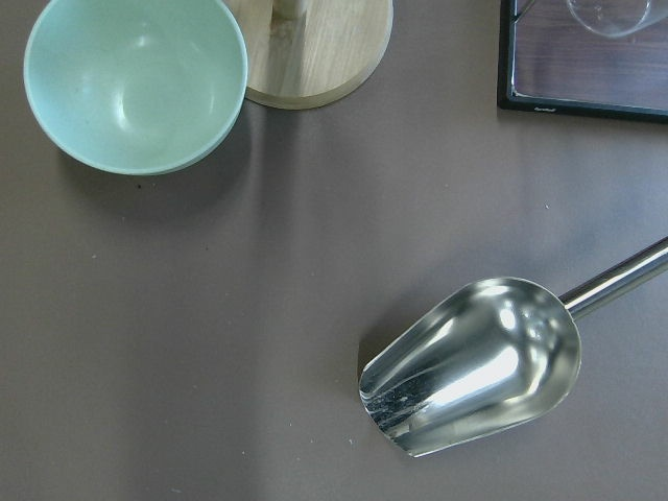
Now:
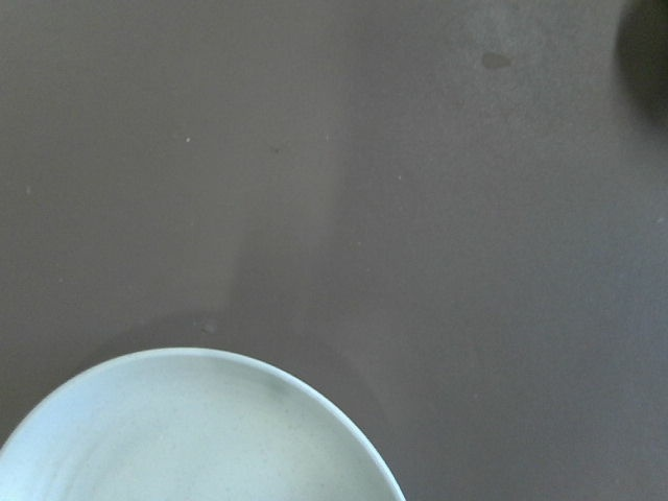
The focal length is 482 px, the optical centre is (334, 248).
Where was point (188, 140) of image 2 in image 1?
out of view
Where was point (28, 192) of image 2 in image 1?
out of view
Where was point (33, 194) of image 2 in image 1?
out of view
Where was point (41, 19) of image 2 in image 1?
out of view
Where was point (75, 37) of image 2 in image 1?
out of view
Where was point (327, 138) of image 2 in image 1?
out of view
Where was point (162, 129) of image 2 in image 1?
out of view
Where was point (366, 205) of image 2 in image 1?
out of view
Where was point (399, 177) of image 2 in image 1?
out of view
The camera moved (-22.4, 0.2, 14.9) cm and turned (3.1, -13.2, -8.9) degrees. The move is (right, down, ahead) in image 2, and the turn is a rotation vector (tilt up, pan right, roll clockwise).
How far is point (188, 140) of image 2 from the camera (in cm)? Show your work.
Match in image 1: out of view, so can't triangulate
Depth ≈ 26.8 cm
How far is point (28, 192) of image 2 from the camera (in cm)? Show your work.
Match in image 1: out of view, so can't triangulate
Depth ≈ 27.7 cm
